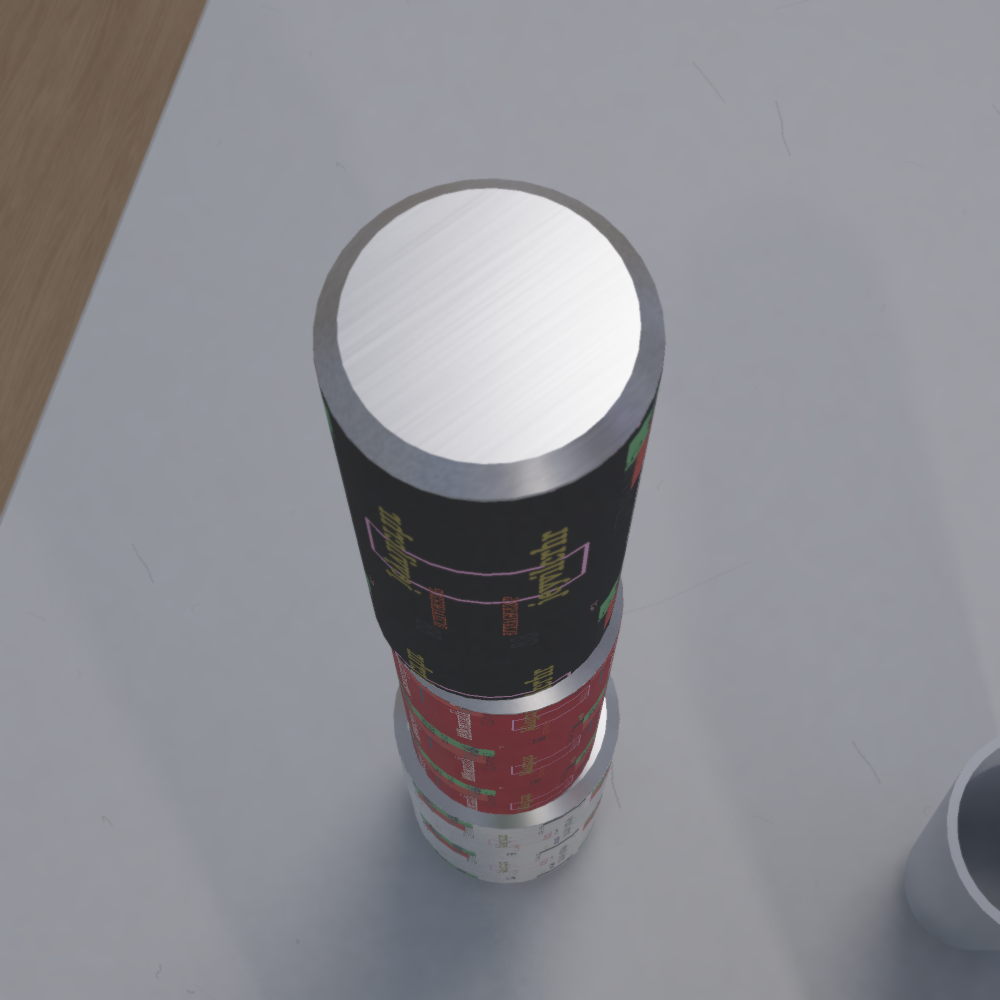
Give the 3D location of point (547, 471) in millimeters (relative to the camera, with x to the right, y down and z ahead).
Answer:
(7, -4, 259)

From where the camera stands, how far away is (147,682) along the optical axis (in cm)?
64.7

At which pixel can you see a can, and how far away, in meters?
(490,425), 0.259 meters

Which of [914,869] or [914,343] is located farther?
[914,343]

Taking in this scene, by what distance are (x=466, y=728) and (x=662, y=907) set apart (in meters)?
0.241

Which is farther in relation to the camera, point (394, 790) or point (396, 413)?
point (394, 790)

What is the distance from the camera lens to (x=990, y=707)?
64.3 centimetres

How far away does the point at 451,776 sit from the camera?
47.1 cm

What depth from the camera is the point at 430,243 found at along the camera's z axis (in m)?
0.269

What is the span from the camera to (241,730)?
2.101ft

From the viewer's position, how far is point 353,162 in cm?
71.9

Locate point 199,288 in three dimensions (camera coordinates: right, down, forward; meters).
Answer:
(-0.118, -0.083, 0.700)

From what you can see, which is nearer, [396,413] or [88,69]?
[396,413]

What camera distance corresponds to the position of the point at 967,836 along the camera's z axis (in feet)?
2.044

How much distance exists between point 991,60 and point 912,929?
354mm

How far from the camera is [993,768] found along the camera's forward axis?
0.558 metres

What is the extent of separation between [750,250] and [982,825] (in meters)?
0.237

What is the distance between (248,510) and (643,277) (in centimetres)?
41.7
